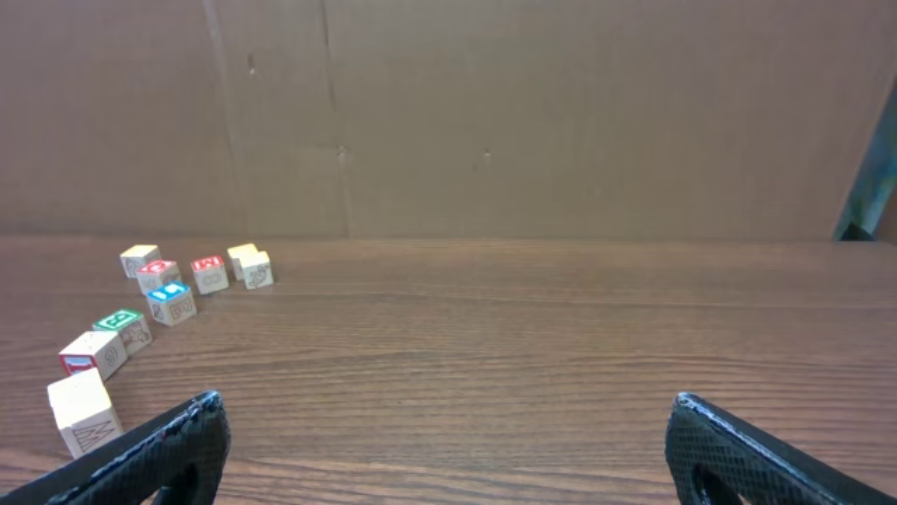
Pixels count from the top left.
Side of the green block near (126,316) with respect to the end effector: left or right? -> To grasp the green block near (126,316), the jaws have to slide left.
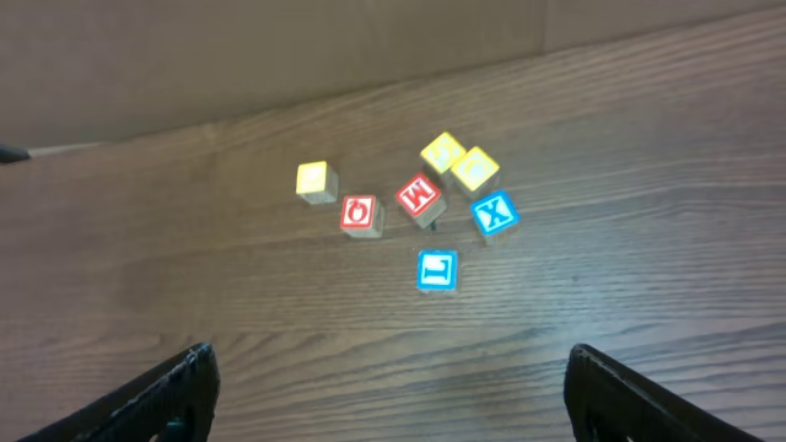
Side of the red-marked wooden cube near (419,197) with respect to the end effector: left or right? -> To grasp the red-marked wooden cube near (419,197), the jaws have to slide right.
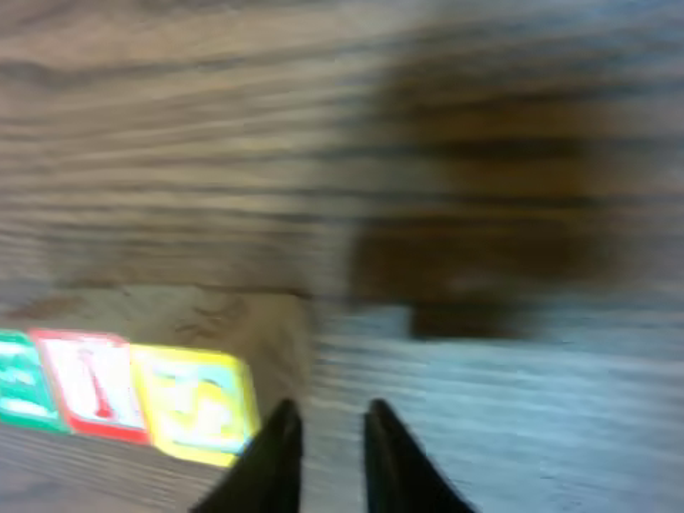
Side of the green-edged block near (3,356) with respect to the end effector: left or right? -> To grasp the green-edged block near (3,356), the jaws have to slide left.
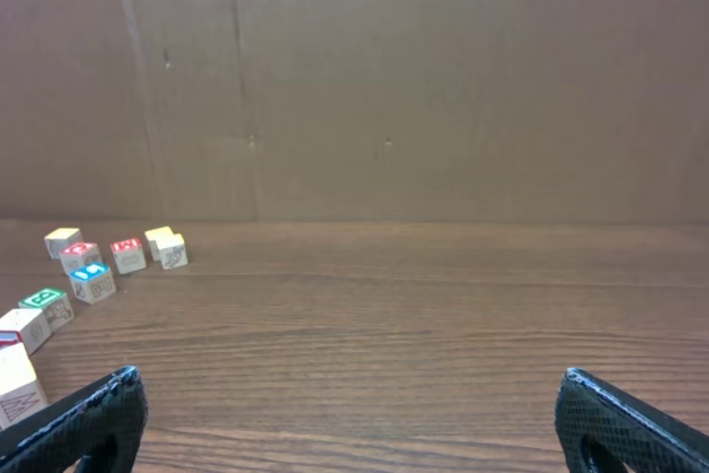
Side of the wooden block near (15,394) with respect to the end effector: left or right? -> To grasp the wooden block near (15,394), the jaws have to slide left.
